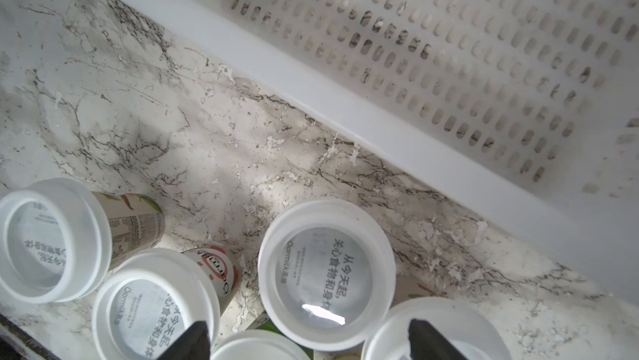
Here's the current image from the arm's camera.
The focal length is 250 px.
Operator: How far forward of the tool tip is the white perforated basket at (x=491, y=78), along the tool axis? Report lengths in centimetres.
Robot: About 12.5 cm, forward only.
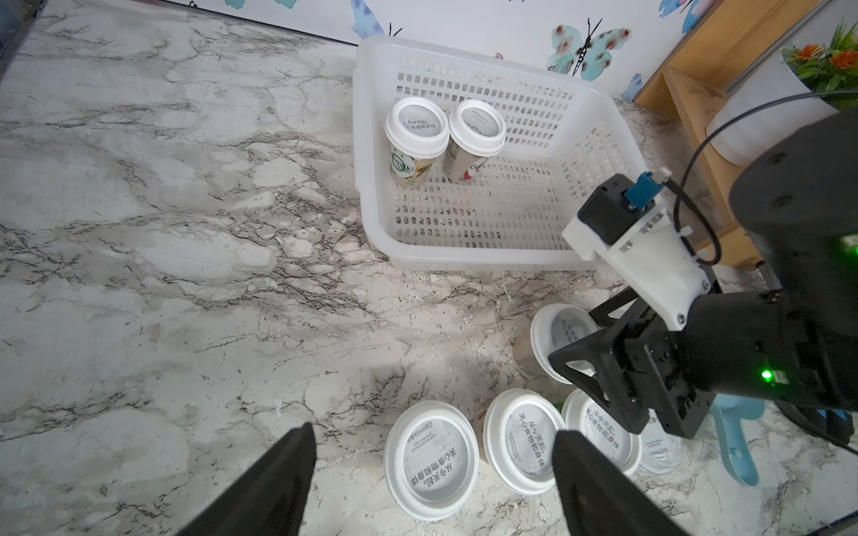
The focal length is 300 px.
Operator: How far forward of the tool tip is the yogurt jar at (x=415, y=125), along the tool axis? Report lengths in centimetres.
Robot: About 31.0 cm, forward only.
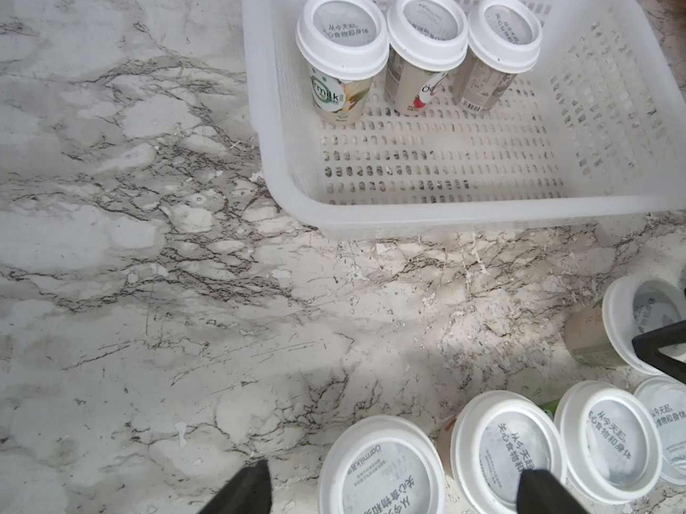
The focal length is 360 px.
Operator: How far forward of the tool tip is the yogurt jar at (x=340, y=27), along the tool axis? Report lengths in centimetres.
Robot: About 26.7 cm, forward only.
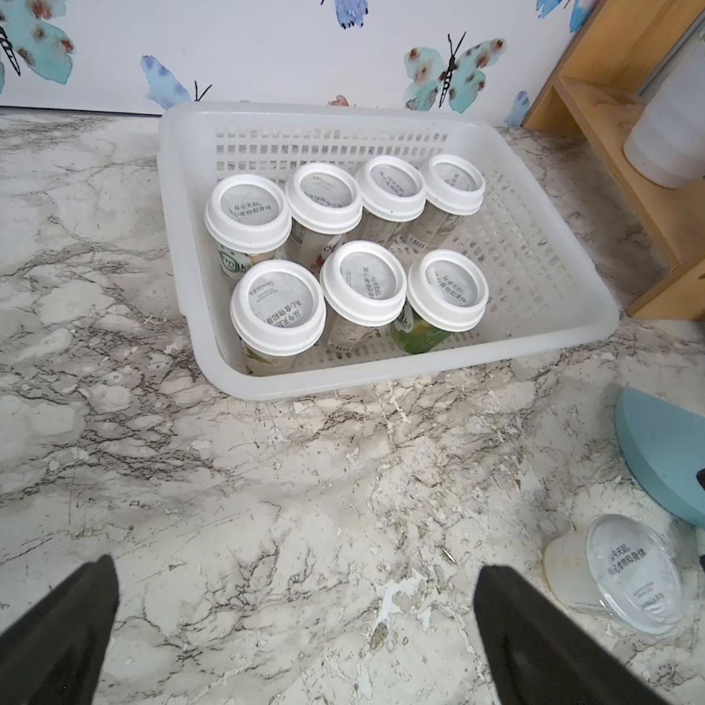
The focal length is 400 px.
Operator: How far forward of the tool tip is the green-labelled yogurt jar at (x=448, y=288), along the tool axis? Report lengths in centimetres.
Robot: About 25.2 cm, forward only.
